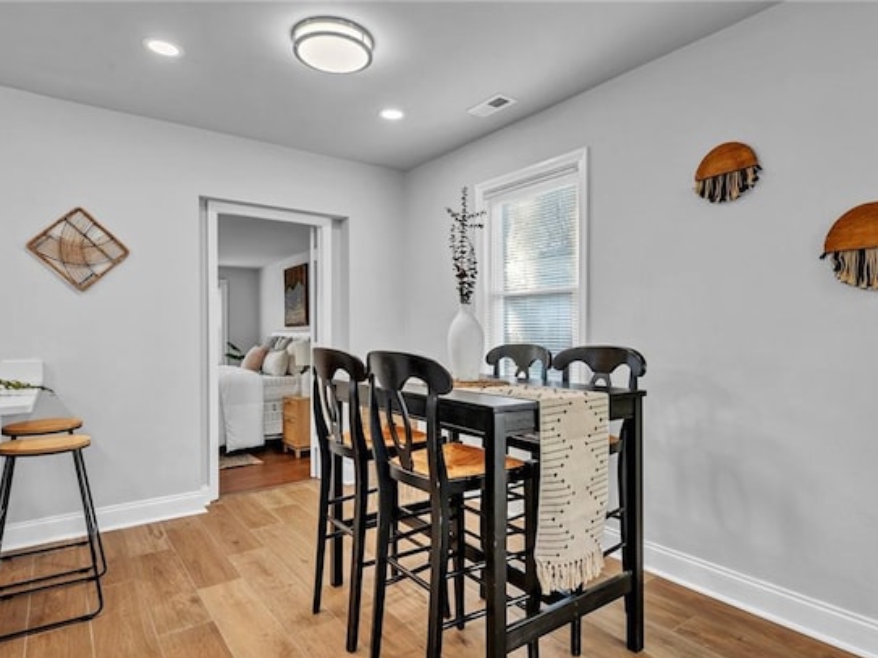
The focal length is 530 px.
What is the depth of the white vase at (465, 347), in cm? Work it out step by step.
Edges: (465, 304), (465, 381)
Physical span ≈ 35.2 cm
Apparent span = 381 - 304 = 77 px
Distance from the camera = focal length × physical span / apparent span = 530 × 35.2 / 77 = 242.3 cm
